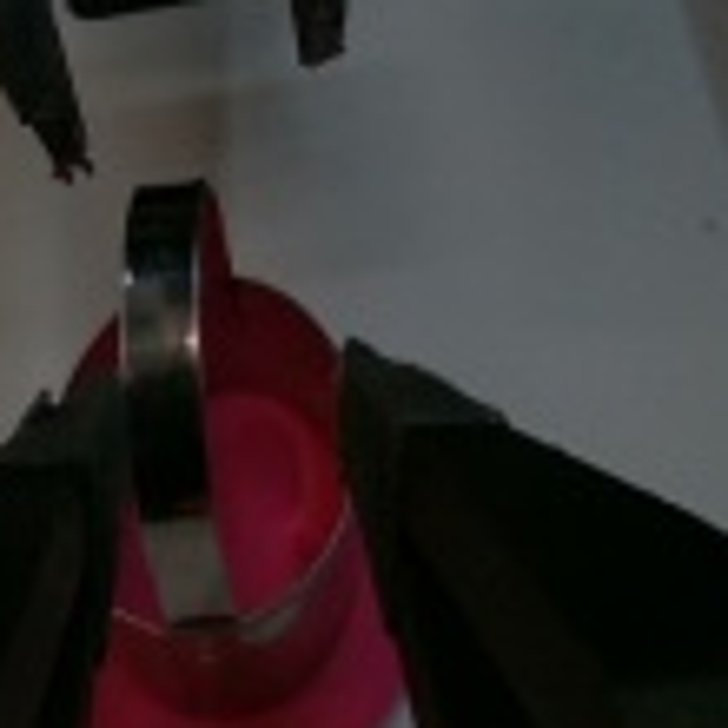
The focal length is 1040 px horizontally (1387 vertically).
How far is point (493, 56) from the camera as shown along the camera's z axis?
279mm

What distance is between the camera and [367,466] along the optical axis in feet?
0.445

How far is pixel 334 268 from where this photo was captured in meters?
0.253

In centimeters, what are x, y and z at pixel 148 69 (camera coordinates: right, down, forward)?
(-6.0, -6.2, 28.2)

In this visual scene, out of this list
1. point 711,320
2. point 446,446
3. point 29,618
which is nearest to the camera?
point 29,618

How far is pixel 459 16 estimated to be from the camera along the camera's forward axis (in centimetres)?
28.5

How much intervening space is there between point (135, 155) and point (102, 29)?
0.039 metres

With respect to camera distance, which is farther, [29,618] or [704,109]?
[704,109]

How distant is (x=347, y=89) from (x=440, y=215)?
3.9cm

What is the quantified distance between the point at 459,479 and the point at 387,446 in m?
0.021

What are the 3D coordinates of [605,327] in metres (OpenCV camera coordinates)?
(0.053, -0.006, 0.245)

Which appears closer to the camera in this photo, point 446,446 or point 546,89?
point 446,446

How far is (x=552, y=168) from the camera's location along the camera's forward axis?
0.865 ft

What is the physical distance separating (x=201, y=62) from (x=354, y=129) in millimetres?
47

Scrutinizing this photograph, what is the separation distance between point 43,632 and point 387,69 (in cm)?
20.7

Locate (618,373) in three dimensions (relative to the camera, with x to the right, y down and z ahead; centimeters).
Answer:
(5.4, 0.1, 24.0)

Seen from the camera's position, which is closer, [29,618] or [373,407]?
[29,618]

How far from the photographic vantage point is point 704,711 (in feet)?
0.256

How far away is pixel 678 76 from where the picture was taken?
10.79 inches

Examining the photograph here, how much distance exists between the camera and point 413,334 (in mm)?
245

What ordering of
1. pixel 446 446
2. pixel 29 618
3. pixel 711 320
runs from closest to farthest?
pixel 29 618 < pixel 446 446 < pixel 711 320

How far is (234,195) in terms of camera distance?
26.3 cm

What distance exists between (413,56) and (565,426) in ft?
0.292
